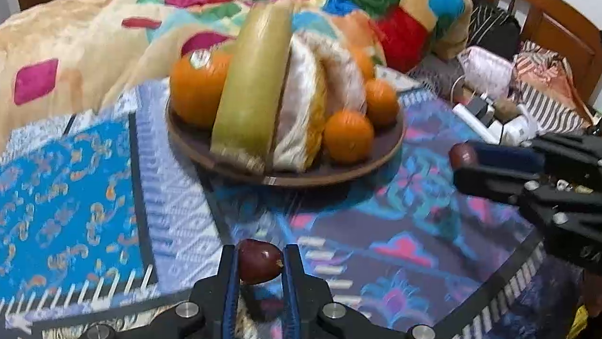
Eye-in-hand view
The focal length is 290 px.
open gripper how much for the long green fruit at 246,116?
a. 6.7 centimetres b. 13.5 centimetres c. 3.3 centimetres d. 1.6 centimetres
c.
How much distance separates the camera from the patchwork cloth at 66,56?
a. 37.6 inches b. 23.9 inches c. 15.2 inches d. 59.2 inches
c.
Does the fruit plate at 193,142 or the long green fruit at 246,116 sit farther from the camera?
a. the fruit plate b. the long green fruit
a.
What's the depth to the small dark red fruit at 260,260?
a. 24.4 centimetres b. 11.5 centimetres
b.
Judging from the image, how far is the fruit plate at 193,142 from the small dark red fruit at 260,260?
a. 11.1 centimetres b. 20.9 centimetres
a.
